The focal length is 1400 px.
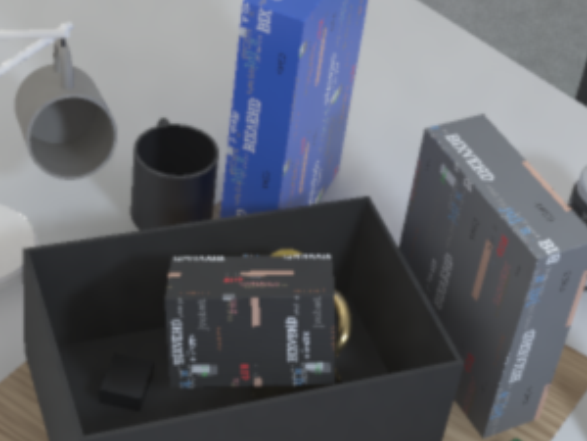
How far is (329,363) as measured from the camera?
1089mm

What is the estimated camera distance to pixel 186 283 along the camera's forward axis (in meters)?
1.083

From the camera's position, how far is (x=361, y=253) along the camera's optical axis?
4.098 ft

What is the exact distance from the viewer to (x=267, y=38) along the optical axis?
3.707 feet

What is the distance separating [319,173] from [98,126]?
21.4cm

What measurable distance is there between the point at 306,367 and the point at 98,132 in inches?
13.92

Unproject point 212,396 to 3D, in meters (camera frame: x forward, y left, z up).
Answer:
(1.187, 0.068, -0.148)

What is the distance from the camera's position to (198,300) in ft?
3.488

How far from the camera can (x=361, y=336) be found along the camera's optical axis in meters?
1.258

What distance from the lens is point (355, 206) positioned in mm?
1218

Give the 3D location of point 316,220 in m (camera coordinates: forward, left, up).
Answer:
(1.213, -0.019, 0.000)

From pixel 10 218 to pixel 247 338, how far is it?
0.335 meters

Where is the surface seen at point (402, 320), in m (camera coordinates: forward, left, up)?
(1.181, -0.091, -0.084)

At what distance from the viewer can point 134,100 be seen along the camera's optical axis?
148.1 centimetres

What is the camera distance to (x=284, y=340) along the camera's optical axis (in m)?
1.079

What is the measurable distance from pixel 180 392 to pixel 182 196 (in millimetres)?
195
